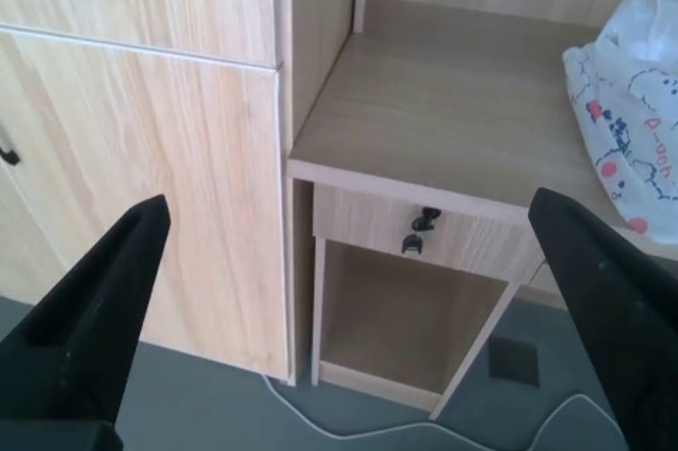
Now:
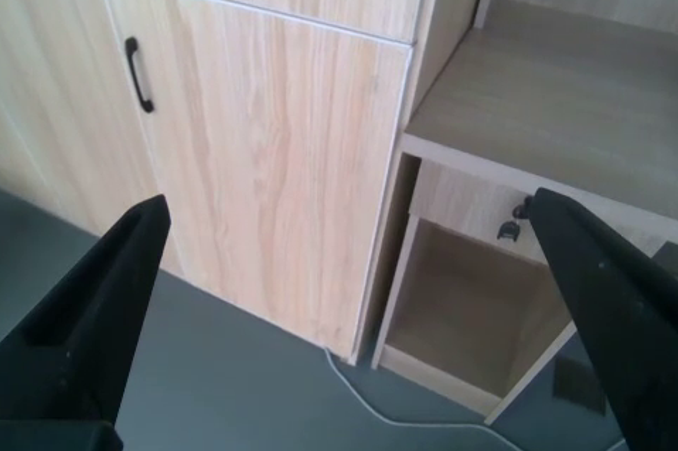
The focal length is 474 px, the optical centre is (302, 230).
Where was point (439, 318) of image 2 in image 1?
[370, 324]
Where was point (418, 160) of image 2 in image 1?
[310, 183]
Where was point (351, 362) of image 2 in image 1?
[291, 383]
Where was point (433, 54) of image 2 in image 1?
[309, 70]
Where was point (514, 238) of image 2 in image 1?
[418, 250]
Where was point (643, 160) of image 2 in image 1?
[528, 155]
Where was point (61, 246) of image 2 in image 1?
out of view
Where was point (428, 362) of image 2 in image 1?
[365, 372]
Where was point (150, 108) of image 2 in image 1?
[15, 159]
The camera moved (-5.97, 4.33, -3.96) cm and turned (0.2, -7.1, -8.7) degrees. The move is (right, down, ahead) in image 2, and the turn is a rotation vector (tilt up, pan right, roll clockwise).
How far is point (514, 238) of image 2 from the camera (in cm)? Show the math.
In image 1: (418, 250)
Lens distortion: small
With the camera's turn undone = (418, 250) rotated by (-0.2, 7.1, 8.7) degrees = (478, 275)
Disparity in y = 275 - 238 = 37 px
Pixels from centre = 275 - 230 = 45 px
Depth = (focal length * move down - pixels from centre * move ahead) / disparity = (474 * 4.33 - 45 * (-3.96)) / 37 = (2052.42 - (-178.2)) / 37 = 2230.62 / 37 = 60.3 cm
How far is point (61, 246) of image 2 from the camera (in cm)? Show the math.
In image 1: out of view, so can't triangulate
Depth by eye: about 132.9 cm
